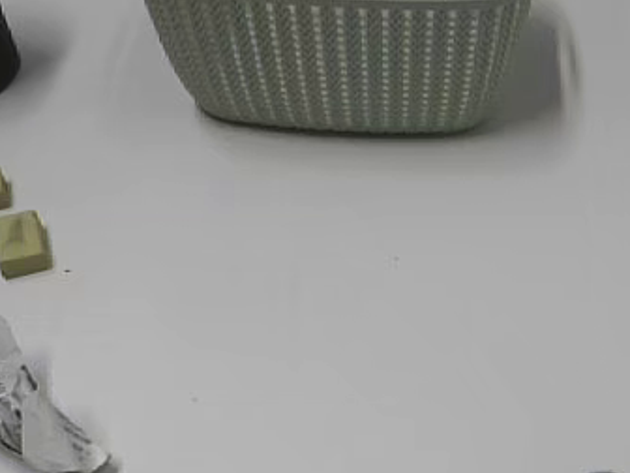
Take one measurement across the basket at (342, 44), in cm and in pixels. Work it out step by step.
Actual size ≈ 18.1 cm
Opposite edges: (160, 37), (516, 37)
Size in pixels = 516 - 160 = 356 px
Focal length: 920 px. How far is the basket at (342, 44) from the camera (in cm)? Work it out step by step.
Distance = focal length * actual size / size in pixels = 920 * 18.1 / 356 = 46.8 cm
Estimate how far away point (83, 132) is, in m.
0.51
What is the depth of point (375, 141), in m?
0.51
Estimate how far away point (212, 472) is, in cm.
37.9
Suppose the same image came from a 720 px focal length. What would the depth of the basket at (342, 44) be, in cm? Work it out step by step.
Distance = focal length * actual size / size in pixels = 720 * 18.1 / 356 = 36.6 cm
